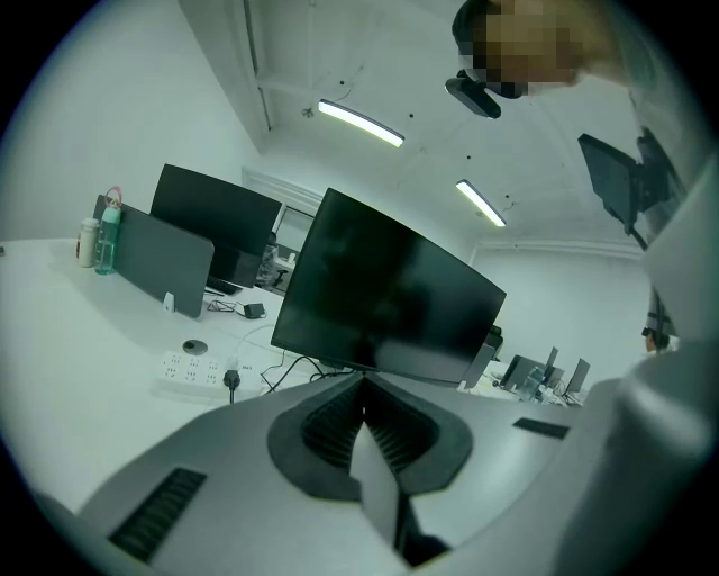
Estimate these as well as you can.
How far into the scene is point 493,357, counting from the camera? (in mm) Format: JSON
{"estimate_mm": 2640}
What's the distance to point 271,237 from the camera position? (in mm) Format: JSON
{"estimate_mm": 2271}
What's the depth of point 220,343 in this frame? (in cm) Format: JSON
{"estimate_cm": 40.1}
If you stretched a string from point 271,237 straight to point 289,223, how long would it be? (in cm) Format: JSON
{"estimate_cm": 148.8}
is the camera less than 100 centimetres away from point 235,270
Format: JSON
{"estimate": true}
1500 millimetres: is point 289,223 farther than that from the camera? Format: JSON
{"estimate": true}
